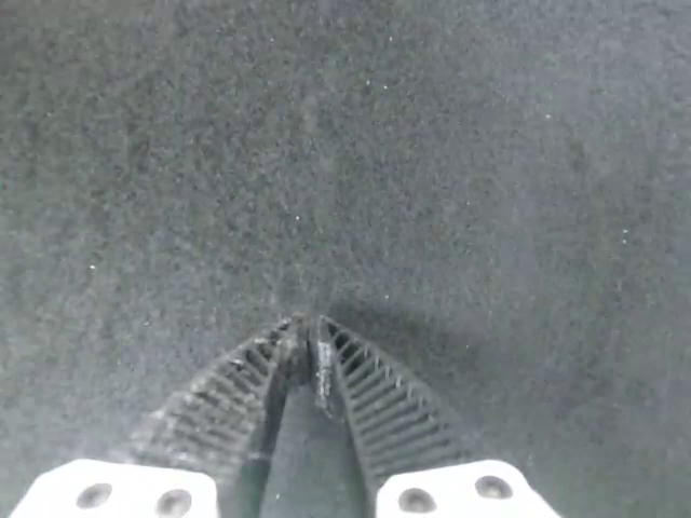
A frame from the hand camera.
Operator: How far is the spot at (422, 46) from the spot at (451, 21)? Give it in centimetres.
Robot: approximately 1.2 centimetres
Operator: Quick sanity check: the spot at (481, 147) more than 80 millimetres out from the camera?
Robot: yes
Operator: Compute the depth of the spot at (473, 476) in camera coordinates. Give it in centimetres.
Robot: approximately 7.8 centimetres
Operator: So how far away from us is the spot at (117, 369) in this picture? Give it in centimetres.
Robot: approximately 13.2 centimetres
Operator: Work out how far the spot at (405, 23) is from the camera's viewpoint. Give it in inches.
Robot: approximately 5.6 inches
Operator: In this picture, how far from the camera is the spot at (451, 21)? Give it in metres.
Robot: approximately 0.145 metres
